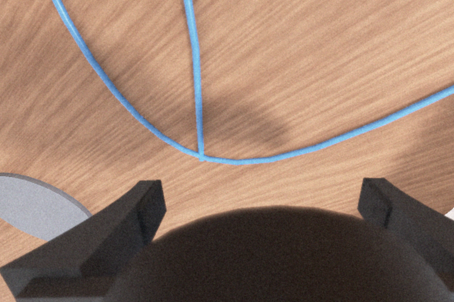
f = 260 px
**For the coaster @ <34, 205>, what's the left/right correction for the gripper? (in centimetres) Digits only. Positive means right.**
-18.6

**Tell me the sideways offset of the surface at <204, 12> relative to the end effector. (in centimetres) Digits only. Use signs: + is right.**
-2.4

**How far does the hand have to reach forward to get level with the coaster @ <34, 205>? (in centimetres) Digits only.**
9.6

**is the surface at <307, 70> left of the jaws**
no

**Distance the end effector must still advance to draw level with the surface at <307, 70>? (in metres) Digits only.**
0.037

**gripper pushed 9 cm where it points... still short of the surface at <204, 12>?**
no

